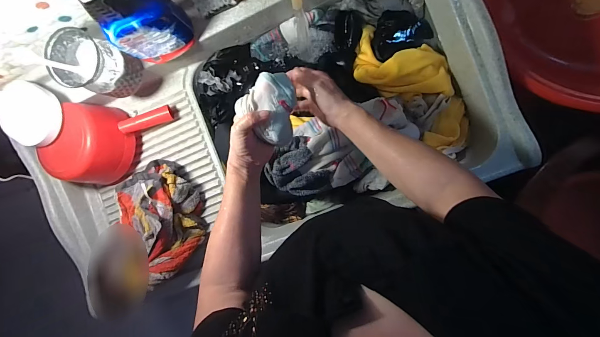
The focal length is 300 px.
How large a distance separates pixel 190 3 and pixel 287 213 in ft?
1.584

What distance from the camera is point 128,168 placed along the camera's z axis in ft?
2.234

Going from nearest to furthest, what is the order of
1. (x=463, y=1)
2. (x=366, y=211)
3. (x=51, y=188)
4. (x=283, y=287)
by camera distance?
(x=283, y=287) → (x=366, y=211) → (x=463, y=1) → (x=51, y=188)

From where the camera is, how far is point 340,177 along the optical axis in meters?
0.628

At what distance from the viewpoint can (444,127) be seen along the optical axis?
628 millimetres

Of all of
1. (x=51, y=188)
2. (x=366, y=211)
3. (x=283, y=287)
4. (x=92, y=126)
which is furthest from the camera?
(x=51, y=188)

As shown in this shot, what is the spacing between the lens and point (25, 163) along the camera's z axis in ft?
2.149

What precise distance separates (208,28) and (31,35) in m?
0.307

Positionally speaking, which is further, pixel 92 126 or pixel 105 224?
pixel 105 224

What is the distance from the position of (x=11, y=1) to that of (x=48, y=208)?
0.428 meters

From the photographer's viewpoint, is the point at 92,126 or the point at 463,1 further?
the point at 92,126

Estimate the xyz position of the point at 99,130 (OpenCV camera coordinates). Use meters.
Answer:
(-0.415, -0.078, 0.612)

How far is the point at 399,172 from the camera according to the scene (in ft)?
1.448

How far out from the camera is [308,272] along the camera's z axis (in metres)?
0.294

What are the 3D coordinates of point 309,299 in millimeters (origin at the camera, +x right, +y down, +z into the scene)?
(8, 118, 267)

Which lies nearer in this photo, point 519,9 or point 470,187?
point 470,187

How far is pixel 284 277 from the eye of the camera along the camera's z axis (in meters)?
0.300

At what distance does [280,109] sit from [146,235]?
1.255ft

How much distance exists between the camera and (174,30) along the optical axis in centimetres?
54.0

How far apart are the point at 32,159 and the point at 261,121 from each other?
567mm

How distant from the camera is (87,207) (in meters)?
0.717

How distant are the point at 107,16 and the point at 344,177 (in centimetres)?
49.6

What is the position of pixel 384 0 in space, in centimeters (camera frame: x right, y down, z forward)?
(18.4, -36.3, 64.0)
